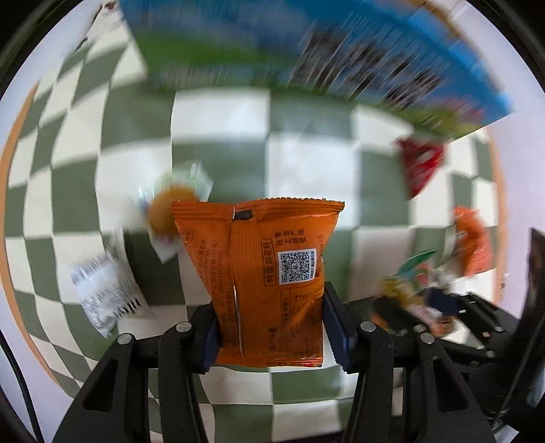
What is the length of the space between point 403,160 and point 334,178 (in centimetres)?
9.5

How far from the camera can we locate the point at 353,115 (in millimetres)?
182

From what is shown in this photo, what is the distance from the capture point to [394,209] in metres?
0.198

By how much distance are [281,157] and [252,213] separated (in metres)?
0.102

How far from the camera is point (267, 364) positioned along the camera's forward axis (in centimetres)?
9.2

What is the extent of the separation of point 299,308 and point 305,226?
0.123 feet

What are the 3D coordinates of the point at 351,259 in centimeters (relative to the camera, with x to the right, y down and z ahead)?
(7.4, 3.0, 19.6)

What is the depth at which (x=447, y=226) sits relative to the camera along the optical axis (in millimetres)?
217

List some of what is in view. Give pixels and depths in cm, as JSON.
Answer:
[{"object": "white printed packet", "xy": [106, 293], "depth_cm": 15.3}, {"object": "blue-and-green box", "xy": [307, 58], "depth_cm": 11.7}, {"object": "wrapped yellow bun", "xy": [166, 204], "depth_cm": 15.3}, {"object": "orange snack packet", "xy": [266, 273], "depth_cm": 8.6}, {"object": "green-and-white checked cloth", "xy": [307, 157], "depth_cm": 17.7}]

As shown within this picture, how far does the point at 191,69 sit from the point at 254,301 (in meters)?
0.175

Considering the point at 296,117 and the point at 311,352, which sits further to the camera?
the point at 296,117

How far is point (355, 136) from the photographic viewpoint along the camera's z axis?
0.600ft

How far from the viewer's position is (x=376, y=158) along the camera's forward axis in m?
0.189

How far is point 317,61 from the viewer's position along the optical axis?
0.121 m

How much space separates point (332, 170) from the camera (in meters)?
0.181

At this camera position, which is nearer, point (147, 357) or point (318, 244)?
point (147, 357)

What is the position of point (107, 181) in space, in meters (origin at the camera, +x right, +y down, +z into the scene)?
(-0.155, -0.043, 0.141)

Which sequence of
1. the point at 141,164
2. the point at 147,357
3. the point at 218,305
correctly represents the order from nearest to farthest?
1. the point at 147,357
2. the point at 218,305
3. the point at 141,164
